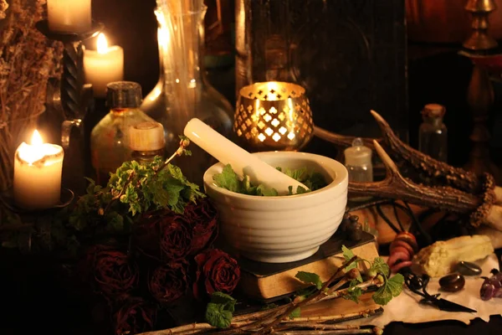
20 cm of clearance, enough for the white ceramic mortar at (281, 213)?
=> Yes
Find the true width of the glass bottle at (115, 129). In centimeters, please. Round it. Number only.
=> 6
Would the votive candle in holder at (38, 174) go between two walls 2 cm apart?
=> No
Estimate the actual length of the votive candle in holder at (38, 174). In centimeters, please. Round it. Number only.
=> 7
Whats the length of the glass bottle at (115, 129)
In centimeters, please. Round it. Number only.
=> 11
